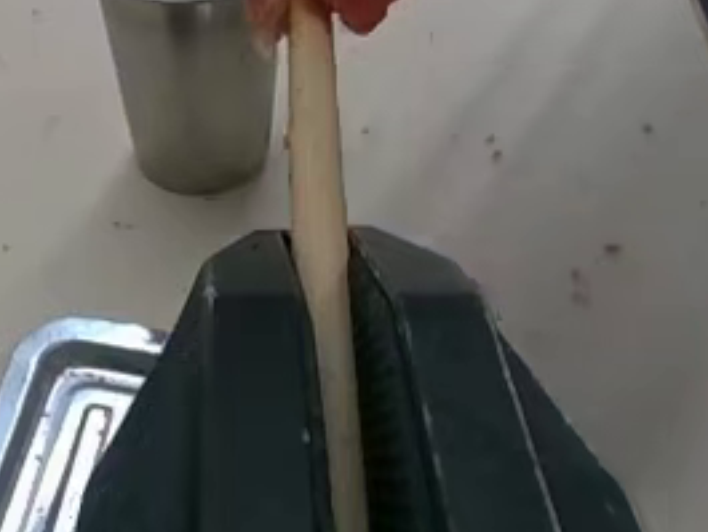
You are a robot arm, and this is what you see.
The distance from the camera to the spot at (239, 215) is 32.2 centimeters.
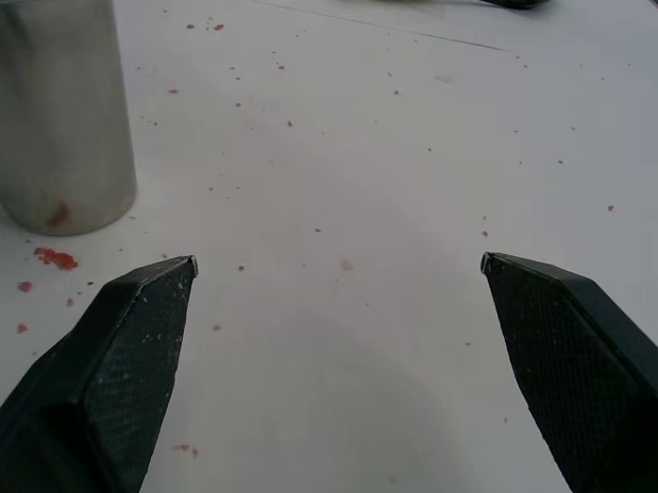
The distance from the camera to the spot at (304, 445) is 11.4 centimeters.
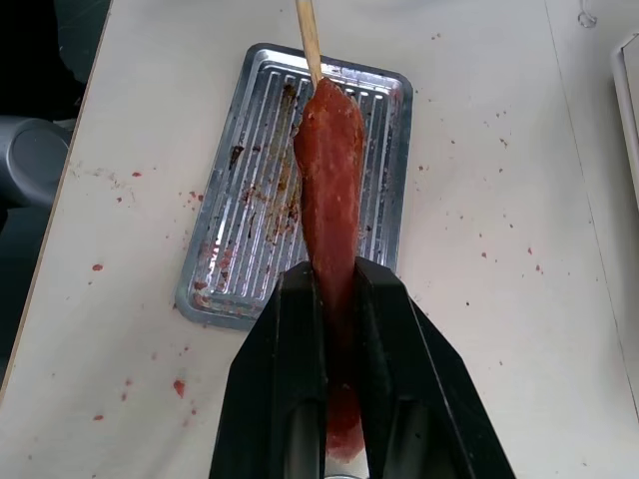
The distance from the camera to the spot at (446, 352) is 6.6 centimeters.
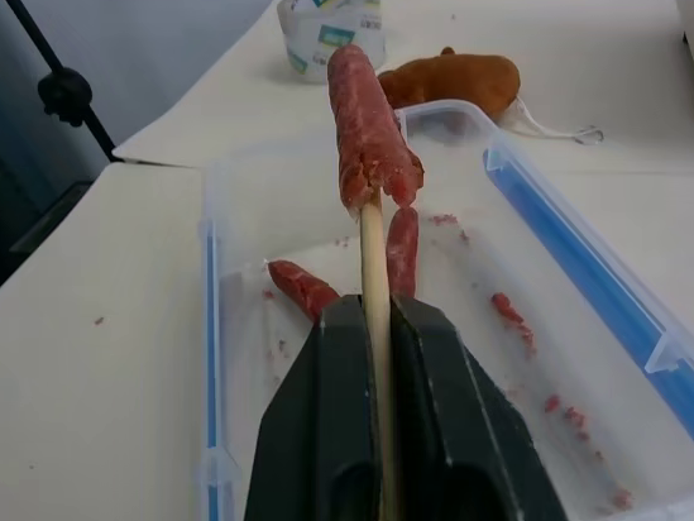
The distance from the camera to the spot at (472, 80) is 34.9 centimeters.
